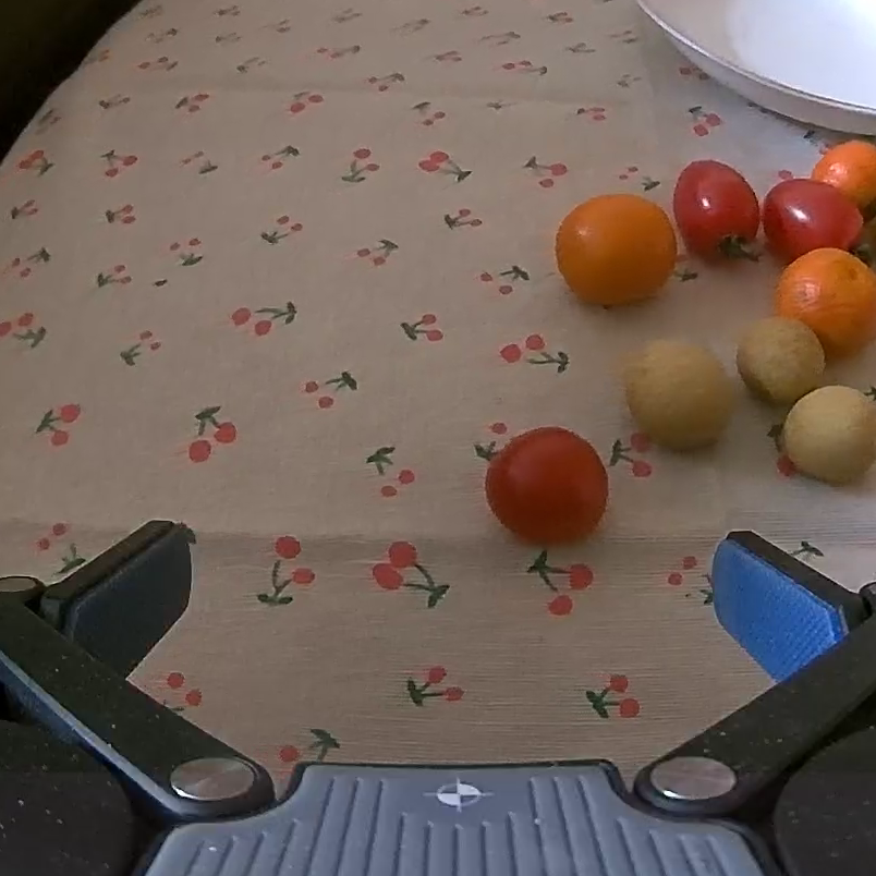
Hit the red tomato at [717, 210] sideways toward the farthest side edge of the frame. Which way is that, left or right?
left
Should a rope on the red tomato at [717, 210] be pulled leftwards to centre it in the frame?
yes
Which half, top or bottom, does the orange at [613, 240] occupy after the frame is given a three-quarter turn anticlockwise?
bottom
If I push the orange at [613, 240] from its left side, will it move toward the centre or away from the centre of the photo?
away from the centre
